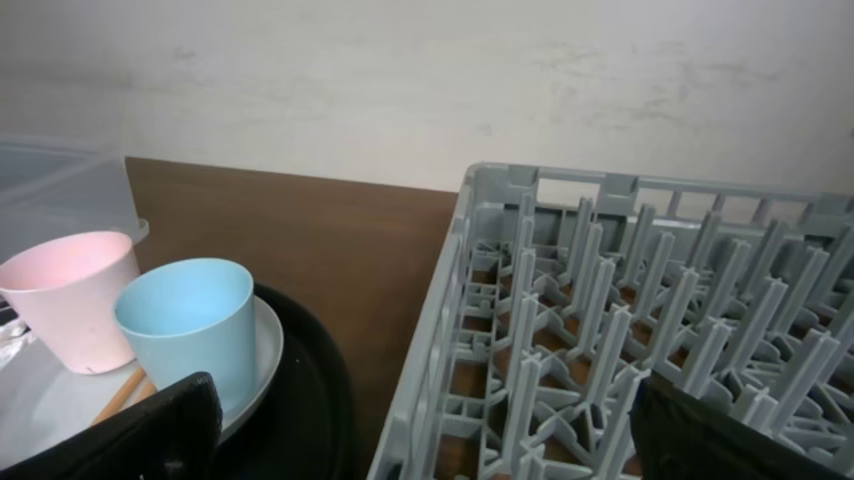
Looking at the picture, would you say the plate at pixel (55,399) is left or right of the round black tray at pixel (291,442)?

left

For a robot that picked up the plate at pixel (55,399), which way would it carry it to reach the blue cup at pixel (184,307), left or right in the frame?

right

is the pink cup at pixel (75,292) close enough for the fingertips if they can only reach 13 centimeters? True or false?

false

